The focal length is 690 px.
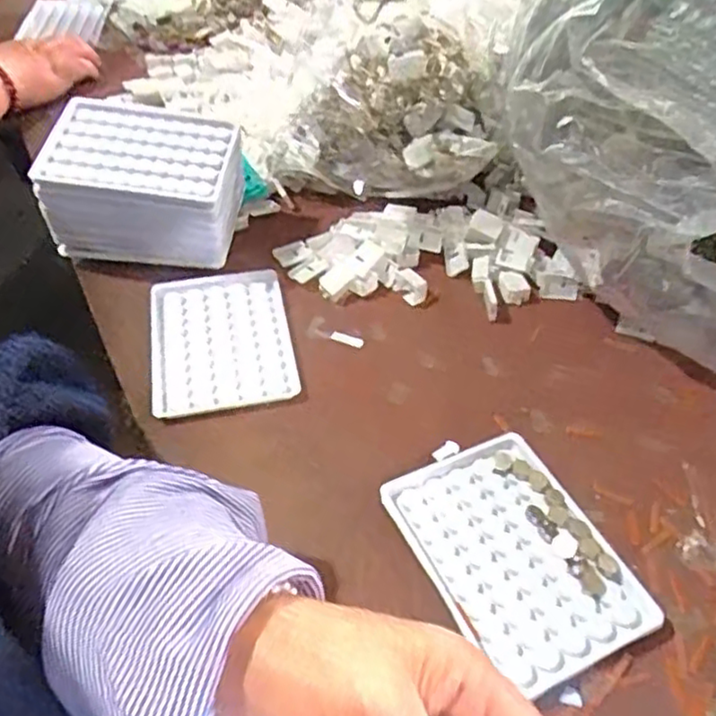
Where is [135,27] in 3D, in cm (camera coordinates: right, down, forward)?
(-28.3, -42.2, 87.9)

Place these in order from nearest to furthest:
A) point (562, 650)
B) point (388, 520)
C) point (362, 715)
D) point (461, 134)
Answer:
point (362, 715) < point (562, 650) < point (388, 520) < point (461, 134)

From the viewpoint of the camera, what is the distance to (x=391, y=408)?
44.8cm

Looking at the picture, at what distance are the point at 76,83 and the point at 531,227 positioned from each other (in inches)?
21.12

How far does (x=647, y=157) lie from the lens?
421 mm

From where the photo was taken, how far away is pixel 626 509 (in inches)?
15.55

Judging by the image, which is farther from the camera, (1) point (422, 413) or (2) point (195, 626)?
(1) point (422, 413)

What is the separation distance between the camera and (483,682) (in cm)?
23.8

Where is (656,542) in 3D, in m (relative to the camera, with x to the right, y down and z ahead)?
(0.166, 0.103, 0.384)

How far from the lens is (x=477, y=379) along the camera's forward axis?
1.533 feet

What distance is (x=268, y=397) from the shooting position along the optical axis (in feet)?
1.482

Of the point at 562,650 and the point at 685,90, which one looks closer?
the point at 562,650

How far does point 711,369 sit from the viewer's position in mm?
462

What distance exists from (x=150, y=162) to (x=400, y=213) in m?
0.198

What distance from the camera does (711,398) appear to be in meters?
0.452

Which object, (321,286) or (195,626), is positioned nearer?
(195,626)

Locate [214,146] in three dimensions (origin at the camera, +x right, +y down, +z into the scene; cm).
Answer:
(-10.7, -15.8, 51.5)

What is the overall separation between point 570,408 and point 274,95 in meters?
0.443

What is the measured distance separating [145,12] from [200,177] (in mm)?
545

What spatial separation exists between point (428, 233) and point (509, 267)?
68 millimetres

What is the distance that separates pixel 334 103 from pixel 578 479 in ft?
1.157

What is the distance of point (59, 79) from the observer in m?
0.751

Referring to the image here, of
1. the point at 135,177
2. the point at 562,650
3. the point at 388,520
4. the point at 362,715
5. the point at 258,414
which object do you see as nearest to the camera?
the point at 362,715
